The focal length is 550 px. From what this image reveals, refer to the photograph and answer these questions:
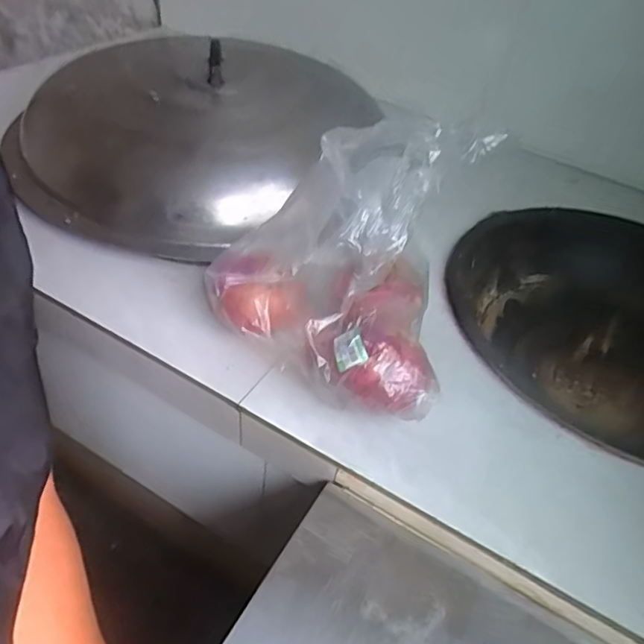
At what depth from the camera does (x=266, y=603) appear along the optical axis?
44.4 centimetres

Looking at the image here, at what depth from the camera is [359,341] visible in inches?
19.35

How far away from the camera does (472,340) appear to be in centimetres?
63.0

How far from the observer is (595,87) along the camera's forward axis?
2.104 ft

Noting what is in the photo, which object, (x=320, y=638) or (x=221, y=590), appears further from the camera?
(x=221, y=590)

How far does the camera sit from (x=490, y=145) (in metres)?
0.503

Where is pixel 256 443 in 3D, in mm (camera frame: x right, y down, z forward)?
(-67, 126, 570)

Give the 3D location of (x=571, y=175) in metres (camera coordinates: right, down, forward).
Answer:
(0.424, -0.249, 0.941)

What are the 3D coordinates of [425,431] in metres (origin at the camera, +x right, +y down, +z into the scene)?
(0.103, 0.110, 0.552)

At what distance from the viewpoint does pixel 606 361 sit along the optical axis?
812 mm

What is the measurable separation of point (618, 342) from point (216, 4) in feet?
3.004

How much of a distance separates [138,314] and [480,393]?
1.260 feet

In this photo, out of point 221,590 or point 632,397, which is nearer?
point 632,397

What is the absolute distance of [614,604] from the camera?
44.1 centimetres

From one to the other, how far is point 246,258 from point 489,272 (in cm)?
37.3

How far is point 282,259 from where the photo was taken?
1.903 feet

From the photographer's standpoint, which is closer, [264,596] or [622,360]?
[264,596]

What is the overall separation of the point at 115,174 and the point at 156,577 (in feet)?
3.001

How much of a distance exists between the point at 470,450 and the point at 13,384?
1.422ft

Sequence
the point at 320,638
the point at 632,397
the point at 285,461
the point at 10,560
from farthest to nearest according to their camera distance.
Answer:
the point at 632,397, the point at 285,461, the point at 320,638, the point at 10,560

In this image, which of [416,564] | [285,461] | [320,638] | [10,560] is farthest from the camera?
[285,461]

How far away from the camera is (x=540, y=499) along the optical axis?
1.647 feet

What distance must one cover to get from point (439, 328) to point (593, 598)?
30.7 centimetres
